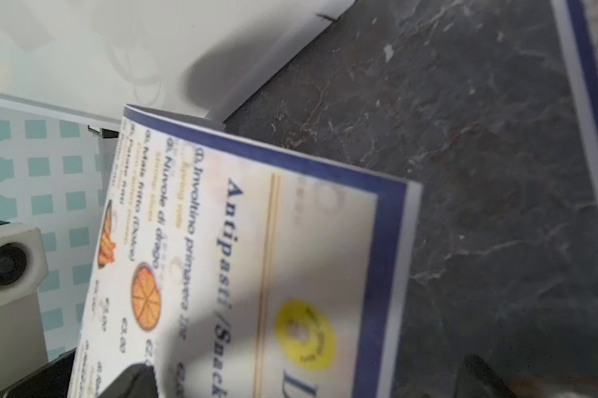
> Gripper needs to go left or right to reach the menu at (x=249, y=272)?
Left, that's it.
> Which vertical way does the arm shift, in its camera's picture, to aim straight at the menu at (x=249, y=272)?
Up, in the camera frame.
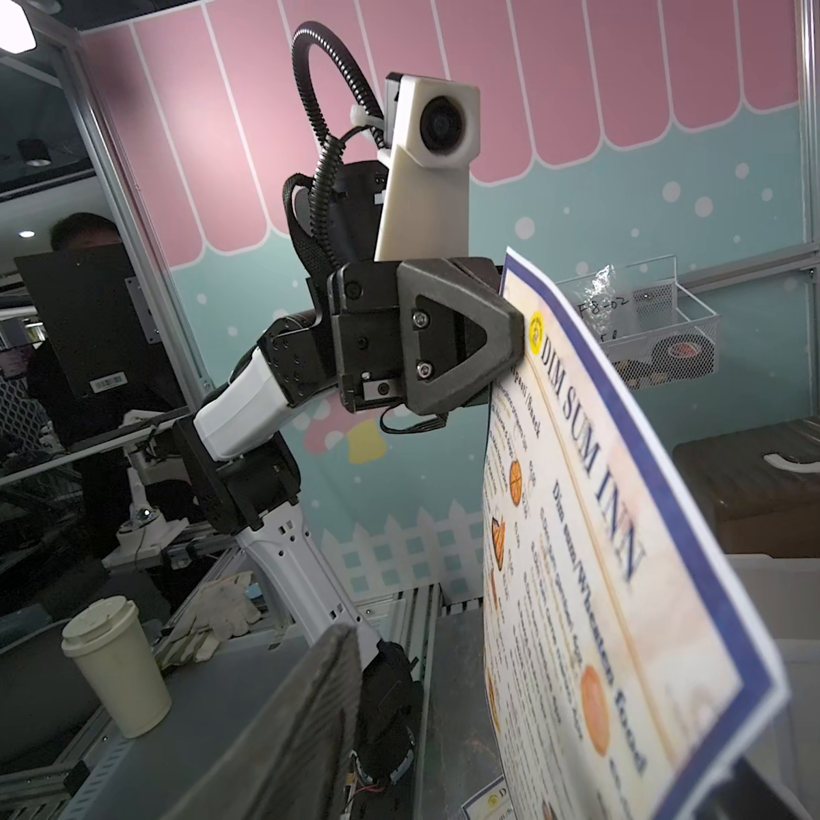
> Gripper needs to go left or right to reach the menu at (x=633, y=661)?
Right, that's it.
